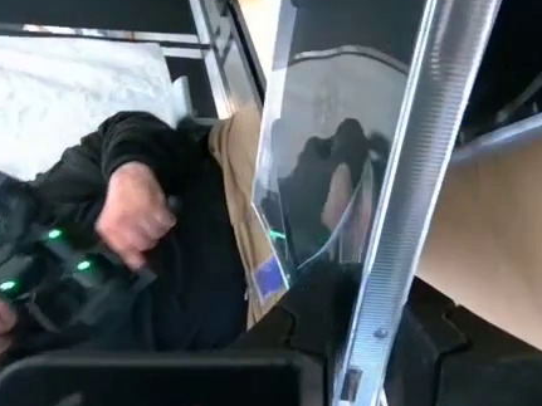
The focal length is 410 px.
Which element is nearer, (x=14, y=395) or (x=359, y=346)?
(x=14, y=395)

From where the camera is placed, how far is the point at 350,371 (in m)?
0.082

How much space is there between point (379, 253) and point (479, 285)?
0.160 feet

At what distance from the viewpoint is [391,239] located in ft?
0.233

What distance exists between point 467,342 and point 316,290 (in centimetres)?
3.0

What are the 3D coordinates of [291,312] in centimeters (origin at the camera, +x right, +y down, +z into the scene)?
(0.4, 1.9, 7.2)

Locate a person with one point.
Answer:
(147, 223)

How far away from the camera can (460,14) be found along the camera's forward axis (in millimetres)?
61

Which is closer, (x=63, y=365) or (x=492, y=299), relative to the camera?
(x=63, y=365)

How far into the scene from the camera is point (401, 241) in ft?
0.233

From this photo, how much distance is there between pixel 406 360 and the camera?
0.074 m

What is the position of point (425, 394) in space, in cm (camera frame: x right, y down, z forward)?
(2.6, 3.2, 6.6)

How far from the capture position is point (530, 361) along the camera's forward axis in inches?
1.53

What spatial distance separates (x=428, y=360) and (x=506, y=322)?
0.158ft

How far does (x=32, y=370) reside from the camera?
0.124 feet

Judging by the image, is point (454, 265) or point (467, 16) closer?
point (467, 16)

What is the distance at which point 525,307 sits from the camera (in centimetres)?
9.3

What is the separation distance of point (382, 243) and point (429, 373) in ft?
0.074
